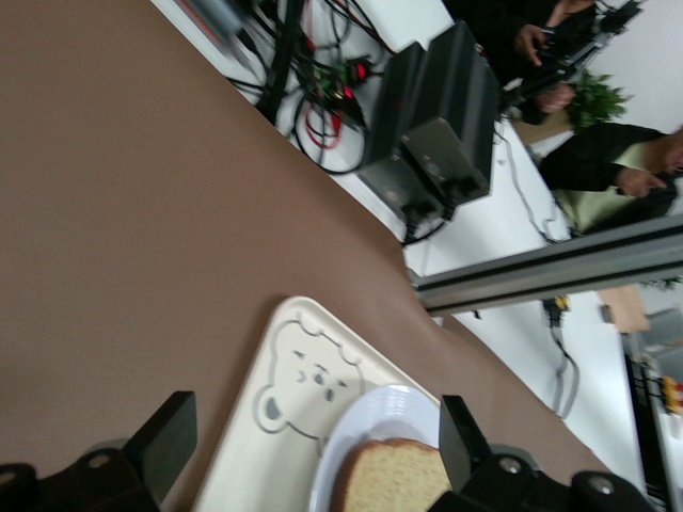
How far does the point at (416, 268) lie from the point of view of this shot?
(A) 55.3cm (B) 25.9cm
A
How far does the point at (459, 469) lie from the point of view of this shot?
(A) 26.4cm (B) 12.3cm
B
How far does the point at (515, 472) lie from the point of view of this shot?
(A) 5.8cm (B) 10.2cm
B
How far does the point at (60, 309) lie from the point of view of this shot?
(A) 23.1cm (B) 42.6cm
A
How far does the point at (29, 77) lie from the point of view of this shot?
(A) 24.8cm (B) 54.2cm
A
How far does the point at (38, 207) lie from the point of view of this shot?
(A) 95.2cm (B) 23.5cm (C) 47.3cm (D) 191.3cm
B
